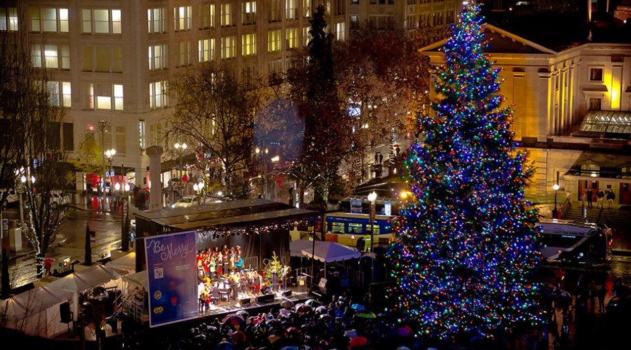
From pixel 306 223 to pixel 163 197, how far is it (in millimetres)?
24738

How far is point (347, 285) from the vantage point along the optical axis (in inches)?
1850

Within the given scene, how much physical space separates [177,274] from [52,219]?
1266 centimetres

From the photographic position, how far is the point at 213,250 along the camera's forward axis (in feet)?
151

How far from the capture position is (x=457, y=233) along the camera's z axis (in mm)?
38562

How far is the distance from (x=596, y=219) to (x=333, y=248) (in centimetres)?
2387

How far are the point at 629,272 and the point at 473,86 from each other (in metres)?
19.8

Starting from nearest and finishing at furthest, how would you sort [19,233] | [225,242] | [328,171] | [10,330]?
[10,330]
[225,242]
[19,233]
[328,171]

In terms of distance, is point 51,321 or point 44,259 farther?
point 44,259

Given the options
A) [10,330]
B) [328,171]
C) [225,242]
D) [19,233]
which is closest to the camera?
[10,330]

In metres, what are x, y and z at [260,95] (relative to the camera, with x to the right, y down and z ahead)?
(-3.75, -5.43, 75.35)

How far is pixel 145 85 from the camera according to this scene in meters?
78.5

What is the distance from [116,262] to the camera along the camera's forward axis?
46.6m

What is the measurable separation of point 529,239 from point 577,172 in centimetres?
3667

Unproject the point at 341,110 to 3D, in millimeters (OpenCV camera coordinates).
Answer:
(1781, -4525, 76446)

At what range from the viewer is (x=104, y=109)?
78660mm

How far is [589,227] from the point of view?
55.4 m

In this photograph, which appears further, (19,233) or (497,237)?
(19,233)

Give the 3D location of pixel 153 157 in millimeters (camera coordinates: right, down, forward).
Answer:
(-7831, -829, 52923)

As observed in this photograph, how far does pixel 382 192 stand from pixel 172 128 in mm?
18350

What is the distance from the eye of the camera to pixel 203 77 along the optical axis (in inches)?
2953

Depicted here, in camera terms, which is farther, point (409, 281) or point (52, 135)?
point (52, 135)

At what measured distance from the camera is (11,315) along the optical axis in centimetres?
3829
